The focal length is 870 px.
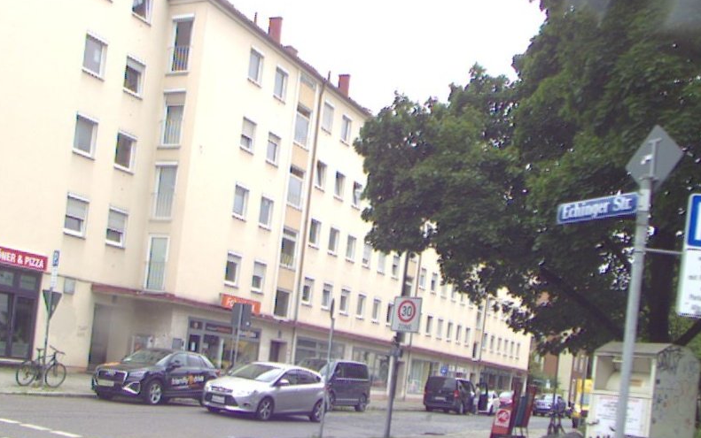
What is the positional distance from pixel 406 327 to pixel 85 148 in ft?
50.6

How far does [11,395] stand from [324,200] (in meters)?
25.1

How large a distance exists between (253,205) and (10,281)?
472 inches

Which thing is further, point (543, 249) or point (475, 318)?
point (475, 318)

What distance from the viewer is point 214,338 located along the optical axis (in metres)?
39.5

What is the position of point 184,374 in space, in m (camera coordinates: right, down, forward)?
(-4.45, 3.99, 22.88)

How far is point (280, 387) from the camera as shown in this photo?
22.2 metres

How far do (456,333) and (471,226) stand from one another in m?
48.0

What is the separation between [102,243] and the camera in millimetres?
31574

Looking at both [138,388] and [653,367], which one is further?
[138,388]

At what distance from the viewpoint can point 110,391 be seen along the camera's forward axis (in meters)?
21.8

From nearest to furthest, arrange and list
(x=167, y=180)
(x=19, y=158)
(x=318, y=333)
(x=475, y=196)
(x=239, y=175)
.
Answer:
(x=475, y=196) < (x=19, y=158) < (x=167, y=180) < (x=239, y=175) < (x=318, y=333)

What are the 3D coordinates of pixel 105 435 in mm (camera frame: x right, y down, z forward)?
(-4072, 3441, 13984)

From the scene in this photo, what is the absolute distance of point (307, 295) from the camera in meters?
42.9

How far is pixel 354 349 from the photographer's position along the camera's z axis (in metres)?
47.0

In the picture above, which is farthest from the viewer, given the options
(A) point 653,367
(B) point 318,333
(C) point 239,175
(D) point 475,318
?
(D) point 475,318

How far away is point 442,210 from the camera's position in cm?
1956

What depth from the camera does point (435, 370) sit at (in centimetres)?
5866

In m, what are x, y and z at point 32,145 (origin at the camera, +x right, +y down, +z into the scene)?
(-10.40, -2.29, 28.67)

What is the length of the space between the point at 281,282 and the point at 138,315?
27.0ft

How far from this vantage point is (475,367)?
66.9 meters

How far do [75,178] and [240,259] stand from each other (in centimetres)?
853

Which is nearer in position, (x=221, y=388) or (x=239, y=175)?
(x=221, y=388)
